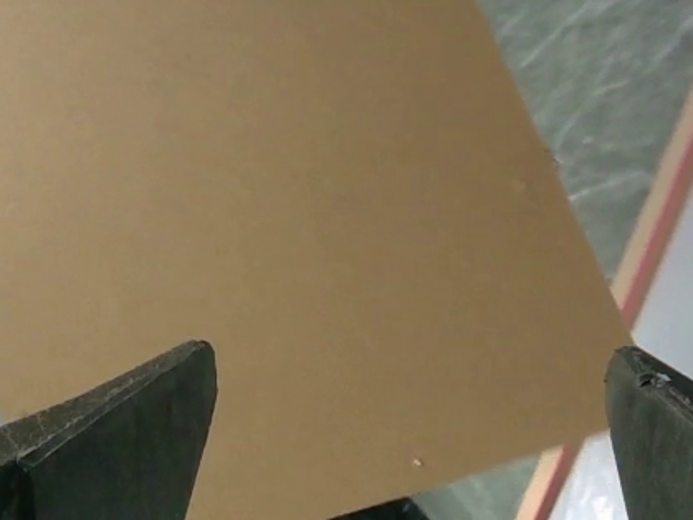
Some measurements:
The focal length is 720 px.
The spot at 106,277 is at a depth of 32.4 centimeters.
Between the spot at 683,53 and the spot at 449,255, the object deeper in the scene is the spot at 683,53.
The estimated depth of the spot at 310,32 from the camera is 26.3 centimeters.
